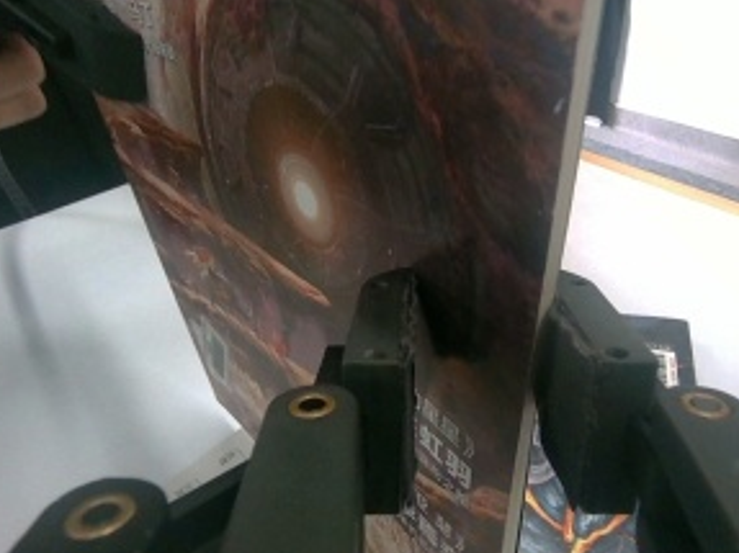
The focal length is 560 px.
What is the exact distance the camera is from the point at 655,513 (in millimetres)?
67

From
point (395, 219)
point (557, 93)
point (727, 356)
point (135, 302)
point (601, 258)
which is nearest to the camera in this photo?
point (557, 93)

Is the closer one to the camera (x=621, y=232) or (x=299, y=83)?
(x=299, y=83)

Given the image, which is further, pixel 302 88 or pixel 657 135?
pixel 657 135

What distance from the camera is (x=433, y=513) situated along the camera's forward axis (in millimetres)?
146

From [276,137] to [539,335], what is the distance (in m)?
0.082

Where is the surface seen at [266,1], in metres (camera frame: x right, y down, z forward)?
(-0.018, -0.050, 0.104)

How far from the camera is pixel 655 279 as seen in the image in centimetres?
35.1

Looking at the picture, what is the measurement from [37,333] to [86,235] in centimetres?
12.6

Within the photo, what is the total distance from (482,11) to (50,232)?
0.541 meters

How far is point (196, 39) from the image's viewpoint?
149mm

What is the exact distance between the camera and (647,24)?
1674 mm

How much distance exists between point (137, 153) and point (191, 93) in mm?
73

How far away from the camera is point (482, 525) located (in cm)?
12.0

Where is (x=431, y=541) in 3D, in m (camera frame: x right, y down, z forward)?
(0.018, 0.076, 0.159)

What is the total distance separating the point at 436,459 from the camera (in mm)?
130

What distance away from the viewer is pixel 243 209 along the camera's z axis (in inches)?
7.08
